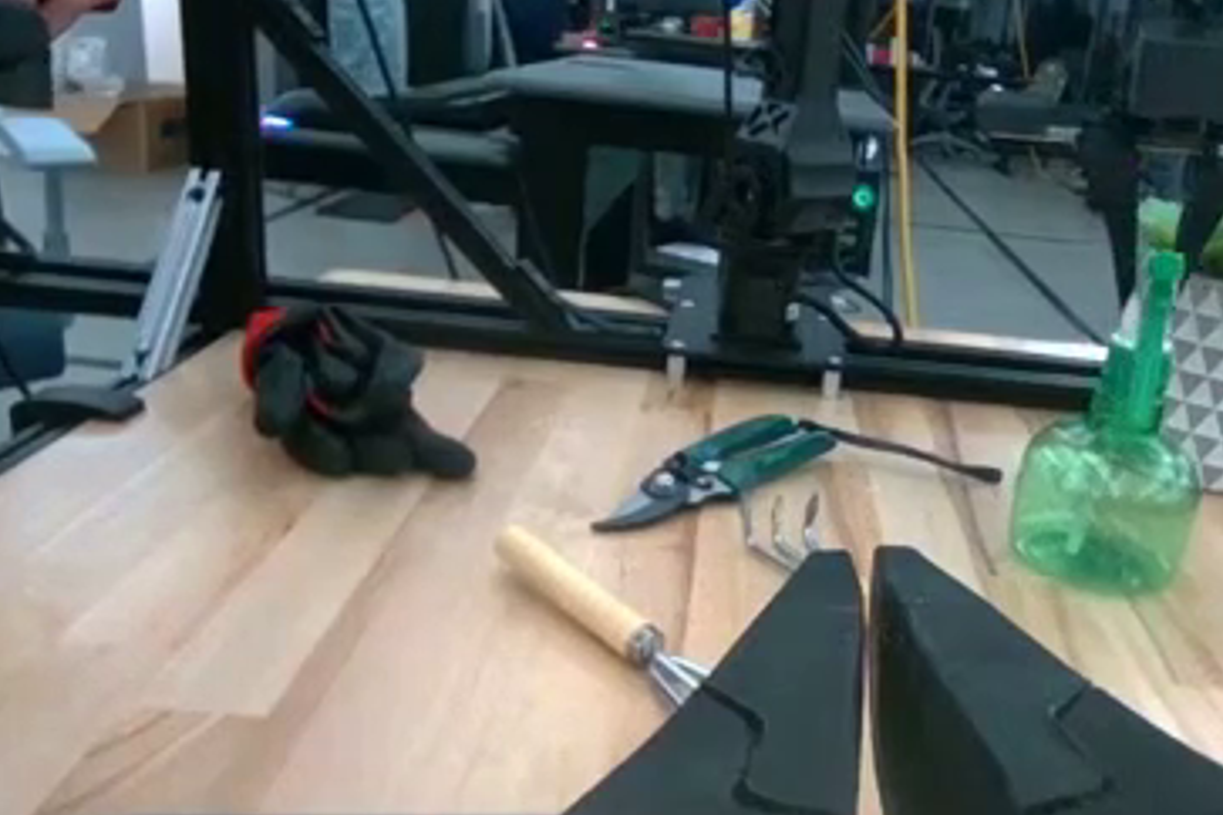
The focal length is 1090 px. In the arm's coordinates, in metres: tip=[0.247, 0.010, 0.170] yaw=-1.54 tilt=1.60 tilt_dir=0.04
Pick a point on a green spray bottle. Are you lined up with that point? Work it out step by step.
Green spray bottle: pixel (1103, 506)
Where the gripper would land if it went straight down: below the image
Gap right in the image ~ 0.162 m
Gap up in the image ~ 0.368 m
Image right, in the arm's axes = (cos(yaw), sin(yaw)) = (cos(-1.54), sin(-1.54)) = (0.031, -1.000)
Image up, in the arm's axes = (-sin(yaw), cos(yaw)) = (1.000, 0.031)
Move = gap right * image right + gap up * image up = 0.162 * (0.031, -1.000) + 0.368 * (1.000, 0.031) = (0.373, -0.151) m
Goal = tip + move = (0.247, 0.010) + (0.373, -0.151) = (0.620, -0.141) m
Length of the move = sqrt(0.373**2 + (-0.151)**2) = 0.402 m
Lined up (within 0.02 m)? 0.402 >= 0.02, so no
